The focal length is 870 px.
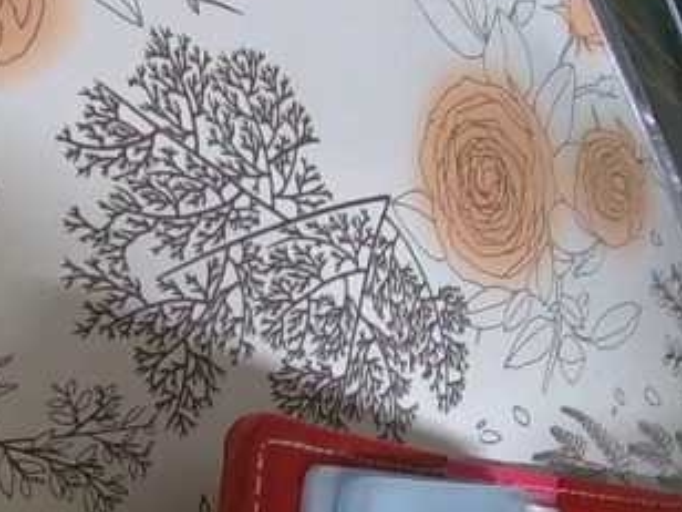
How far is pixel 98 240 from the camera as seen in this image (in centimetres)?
11.7

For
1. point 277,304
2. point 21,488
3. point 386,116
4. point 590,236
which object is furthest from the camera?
point 590,236

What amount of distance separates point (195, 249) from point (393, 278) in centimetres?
4.1

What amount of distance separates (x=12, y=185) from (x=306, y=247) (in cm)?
5.0

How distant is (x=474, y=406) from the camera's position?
0.165 metres

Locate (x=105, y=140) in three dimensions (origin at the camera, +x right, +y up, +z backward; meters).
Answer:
(-0.033, 0.016, -0.120)

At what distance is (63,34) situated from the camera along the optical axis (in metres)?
0.118

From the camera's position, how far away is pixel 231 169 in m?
0.135

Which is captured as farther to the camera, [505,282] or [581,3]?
[581,3]

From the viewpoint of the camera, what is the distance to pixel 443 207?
0.166 m

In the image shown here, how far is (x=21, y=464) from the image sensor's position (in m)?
0.105

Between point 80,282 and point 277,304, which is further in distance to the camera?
point 277,304

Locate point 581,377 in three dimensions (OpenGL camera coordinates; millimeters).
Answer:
(50, -26, -189)

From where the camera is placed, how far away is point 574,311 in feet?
0.622

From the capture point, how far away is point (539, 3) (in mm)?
195

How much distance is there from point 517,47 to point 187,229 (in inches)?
3.61

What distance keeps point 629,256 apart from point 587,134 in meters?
0.029

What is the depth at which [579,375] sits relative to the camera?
188mm

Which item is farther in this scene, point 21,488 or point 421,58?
point 421,58

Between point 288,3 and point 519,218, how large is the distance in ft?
0.214

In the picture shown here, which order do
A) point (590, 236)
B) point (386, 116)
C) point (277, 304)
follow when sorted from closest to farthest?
1. point (277, 304)
2. point (386, 116)
3. point (590, 236)

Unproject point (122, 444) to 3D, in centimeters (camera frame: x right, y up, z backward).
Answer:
(-3.0, -2.6, -11.5)
